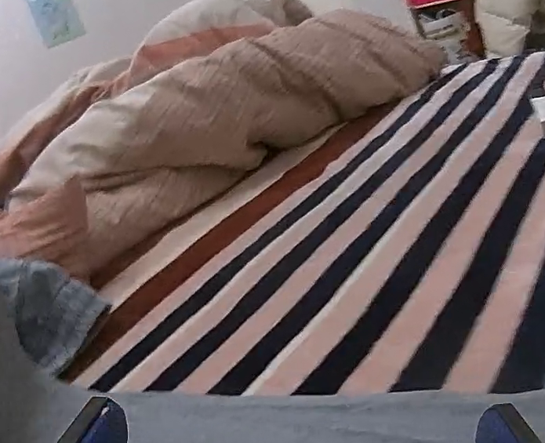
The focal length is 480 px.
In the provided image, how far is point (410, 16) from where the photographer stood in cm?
249.3

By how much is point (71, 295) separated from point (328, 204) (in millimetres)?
322

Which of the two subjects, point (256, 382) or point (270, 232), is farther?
point (270, 232)

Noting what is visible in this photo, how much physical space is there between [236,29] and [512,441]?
2.791ft

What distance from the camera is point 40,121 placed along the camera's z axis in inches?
30.81

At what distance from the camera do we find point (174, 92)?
2.351ft

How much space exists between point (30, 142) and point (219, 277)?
1.606 feet

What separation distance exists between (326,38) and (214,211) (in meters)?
0.36

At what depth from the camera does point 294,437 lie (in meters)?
0.27

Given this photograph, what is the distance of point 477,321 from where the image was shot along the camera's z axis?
303 millimetres

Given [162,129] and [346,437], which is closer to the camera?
[346,437]

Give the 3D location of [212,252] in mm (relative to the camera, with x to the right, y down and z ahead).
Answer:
(-75, 37, 595)

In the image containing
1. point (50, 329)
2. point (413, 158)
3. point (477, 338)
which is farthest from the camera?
point (413, 158)

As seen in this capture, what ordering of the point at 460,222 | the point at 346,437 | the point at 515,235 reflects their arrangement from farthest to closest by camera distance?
the point at 460,222
the point at 515,235
the point at 346,437

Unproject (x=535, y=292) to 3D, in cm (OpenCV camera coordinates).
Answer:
(18.5, 4.7, 30.1)

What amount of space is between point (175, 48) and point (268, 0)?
0.695ft

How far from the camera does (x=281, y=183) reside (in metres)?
0.73

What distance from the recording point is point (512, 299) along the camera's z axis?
0.31 meters

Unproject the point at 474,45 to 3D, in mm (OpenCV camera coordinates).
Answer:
(767, -702, 1679)

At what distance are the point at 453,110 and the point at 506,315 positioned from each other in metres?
0.52

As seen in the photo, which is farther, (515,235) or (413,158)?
(413,158)

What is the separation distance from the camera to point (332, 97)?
81.6 cm

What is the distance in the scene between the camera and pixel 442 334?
1.011 feet
